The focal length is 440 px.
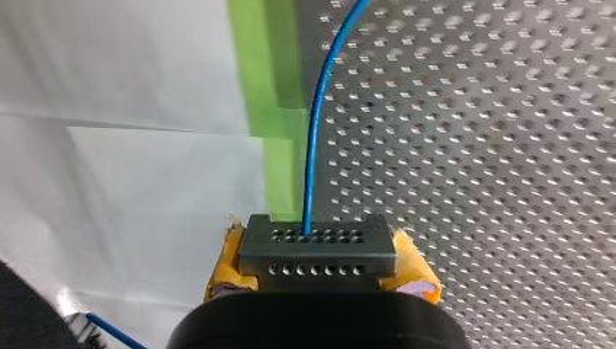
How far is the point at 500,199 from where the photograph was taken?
0.38 meters

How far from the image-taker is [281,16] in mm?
326

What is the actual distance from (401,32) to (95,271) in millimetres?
452

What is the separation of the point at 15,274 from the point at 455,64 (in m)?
0.56

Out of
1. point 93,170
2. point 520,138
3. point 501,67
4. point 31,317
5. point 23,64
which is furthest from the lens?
point 31,317

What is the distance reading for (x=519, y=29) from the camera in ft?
1.00

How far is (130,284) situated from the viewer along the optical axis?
53.9 centimetres

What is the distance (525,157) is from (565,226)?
3.16 inches

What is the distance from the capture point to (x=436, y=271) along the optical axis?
16.94 inches

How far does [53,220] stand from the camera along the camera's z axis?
498mm

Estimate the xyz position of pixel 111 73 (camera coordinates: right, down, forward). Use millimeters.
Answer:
(-170, -97, 376)

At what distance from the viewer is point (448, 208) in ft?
1.28

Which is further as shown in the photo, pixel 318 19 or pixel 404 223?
pixel 404 223

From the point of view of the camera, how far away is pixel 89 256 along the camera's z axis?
525mm

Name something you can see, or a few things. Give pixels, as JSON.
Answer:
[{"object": "connector", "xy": [317, 252]}]

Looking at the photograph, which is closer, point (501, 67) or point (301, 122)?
point (501, 67)

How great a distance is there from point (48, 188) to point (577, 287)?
0.54 metres

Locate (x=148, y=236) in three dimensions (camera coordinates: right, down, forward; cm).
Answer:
(-17.7, 5.4, 48.1)
